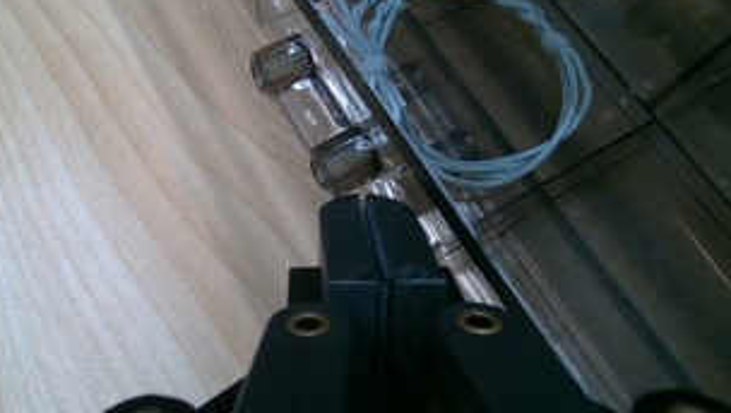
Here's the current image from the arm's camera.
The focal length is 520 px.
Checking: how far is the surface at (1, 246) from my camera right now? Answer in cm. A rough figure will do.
14 centimetres
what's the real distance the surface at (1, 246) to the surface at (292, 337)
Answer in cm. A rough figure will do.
12 centimetres
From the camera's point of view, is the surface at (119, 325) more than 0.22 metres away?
No
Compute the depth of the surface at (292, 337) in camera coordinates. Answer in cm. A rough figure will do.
7 centimetres
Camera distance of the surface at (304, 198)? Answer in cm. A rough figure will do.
16 centimetres
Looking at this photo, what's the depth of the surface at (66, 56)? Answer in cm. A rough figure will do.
16 centimetres
